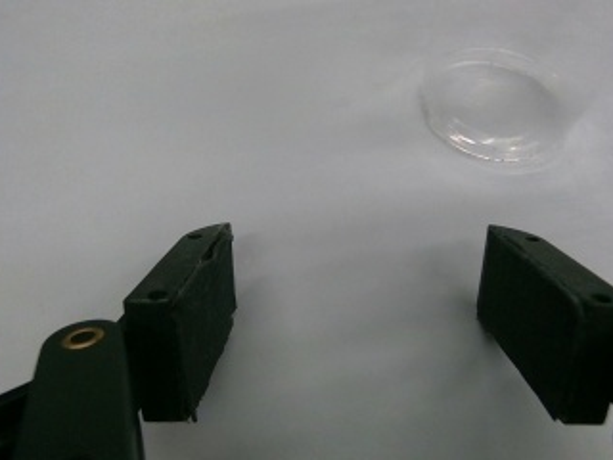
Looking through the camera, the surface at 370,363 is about 0.146m away.
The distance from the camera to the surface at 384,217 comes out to 0.177m.
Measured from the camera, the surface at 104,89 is 0.206m away.
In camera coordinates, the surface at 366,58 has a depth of 0.238m.
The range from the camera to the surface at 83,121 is 0.196m.
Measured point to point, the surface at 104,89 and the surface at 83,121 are 0.022m apart.
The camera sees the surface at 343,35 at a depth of 0.244m.
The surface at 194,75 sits 0.216m from the camera.
